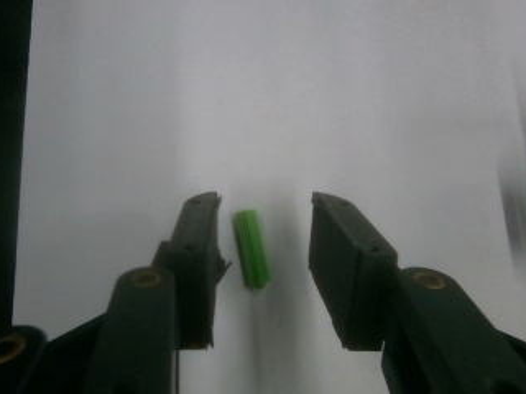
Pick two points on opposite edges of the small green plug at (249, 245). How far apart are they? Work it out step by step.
Physical span ≈ 2.5 cm
Edge pixels: (243, 210), (258, 287)
Span in pixels = √((258 - 243)² + (287 - 210)²) = 78 px
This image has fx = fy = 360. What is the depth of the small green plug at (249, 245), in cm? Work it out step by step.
Distance from the camera = focal length × physical span / span in pixels = 360 × 2.5 / 78 = 11.5 cm
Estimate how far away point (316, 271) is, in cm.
10.1
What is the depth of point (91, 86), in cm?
12.7
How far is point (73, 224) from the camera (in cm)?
12.0
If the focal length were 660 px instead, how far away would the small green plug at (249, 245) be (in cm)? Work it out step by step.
Distance from the camera = focal length × physical span / span in pixels = 660 × 2.5 / 78 = 21.2 cm
